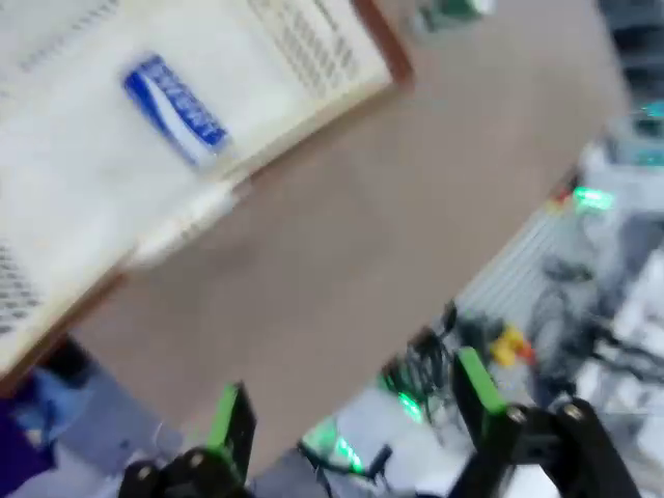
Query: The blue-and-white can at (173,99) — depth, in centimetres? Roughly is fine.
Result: 35 centimetres.
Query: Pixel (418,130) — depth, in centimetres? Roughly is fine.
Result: 50 centimetres.
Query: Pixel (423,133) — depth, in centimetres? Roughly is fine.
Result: 50 centimetres.
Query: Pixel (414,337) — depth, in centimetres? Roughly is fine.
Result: 57 centimetres.
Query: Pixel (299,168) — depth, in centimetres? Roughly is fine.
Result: 44 centimetres.
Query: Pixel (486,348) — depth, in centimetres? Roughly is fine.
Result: 75 centimetres.
